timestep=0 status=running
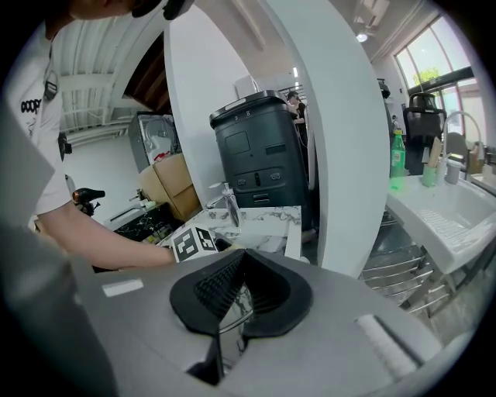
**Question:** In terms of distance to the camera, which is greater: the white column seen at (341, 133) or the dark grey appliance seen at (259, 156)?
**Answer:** The dark grey appliance

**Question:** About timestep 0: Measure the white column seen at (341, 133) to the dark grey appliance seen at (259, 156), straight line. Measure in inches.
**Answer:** Approximately 19 inches

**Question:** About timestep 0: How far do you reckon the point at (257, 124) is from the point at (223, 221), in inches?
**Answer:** Approximately 22 inches

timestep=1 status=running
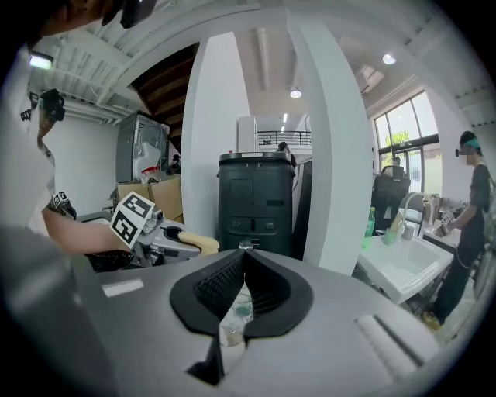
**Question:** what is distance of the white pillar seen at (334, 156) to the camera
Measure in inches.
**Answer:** Approximately 15 inches

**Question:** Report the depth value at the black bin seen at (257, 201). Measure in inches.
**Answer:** Approximately 30 inches

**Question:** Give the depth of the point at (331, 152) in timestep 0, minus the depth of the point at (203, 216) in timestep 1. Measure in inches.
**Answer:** -25 inches

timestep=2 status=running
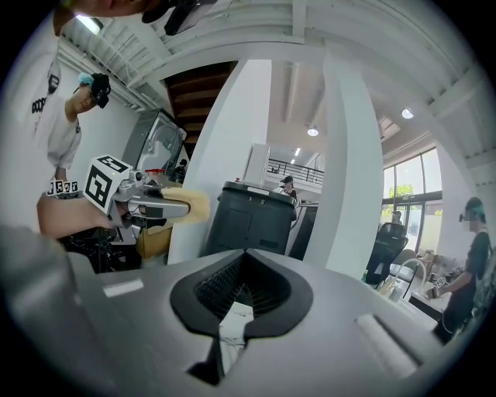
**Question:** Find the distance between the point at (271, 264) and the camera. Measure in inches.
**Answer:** Approximately 3 inches

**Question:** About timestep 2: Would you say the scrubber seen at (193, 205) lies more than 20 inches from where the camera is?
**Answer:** No

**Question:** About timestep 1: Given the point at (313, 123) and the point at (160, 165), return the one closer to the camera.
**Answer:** The point at (313, 123)

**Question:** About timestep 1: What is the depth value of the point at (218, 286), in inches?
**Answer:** Approximately 3 inches

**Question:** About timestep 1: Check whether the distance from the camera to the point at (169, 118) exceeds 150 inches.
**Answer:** No

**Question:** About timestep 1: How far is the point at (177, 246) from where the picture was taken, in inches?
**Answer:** Approximately 8 inches

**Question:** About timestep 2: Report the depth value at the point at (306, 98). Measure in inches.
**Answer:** Approximately 123 inches

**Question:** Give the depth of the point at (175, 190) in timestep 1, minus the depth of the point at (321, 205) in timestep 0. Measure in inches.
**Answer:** 8 inches

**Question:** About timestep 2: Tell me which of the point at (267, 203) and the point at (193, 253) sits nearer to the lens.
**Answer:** The point at (267, 203)

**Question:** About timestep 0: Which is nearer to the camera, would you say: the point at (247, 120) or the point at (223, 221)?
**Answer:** The point at (223, 221)

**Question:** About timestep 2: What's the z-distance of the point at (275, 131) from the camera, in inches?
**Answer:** Approximately 198 inches

